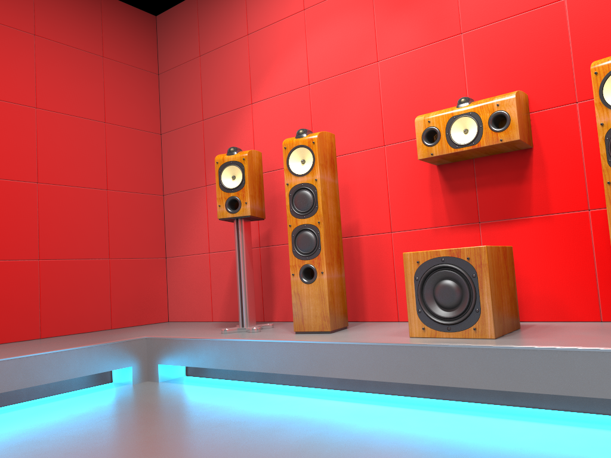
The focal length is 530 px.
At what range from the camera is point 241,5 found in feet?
12.4

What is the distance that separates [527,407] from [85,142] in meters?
3.23

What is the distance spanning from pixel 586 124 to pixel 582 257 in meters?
0.61

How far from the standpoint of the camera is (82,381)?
2.91m

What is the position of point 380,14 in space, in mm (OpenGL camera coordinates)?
(439, 1246, -3074)

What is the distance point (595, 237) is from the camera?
2.37m

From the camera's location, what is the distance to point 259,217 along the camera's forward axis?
10.1 ft

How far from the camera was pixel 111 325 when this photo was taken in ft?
12.3

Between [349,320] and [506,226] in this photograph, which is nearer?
[506,226]

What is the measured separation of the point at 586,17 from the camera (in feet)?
7.94

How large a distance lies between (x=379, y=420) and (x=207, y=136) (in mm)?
2643

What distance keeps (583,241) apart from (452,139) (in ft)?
2.46

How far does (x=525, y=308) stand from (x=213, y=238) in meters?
2.20

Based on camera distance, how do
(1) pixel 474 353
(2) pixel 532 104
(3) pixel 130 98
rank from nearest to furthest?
1. (1) pixel 474 353
2. (2) pixel 532 104
3. (3) pixel 130 98

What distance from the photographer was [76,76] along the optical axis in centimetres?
373

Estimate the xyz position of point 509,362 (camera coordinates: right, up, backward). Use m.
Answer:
(0.70, -0.46, -1.81)

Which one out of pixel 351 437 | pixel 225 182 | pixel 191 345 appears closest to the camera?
pixel 351 437

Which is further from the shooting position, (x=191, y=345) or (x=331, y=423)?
(x=191, y=345)

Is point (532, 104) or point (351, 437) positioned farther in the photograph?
point (532, 104)

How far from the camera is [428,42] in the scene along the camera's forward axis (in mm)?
2889

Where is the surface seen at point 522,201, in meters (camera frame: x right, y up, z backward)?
(1.05, 0.13, -2.56)

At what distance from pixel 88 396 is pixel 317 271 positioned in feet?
4.37

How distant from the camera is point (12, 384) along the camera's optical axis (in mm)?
2437
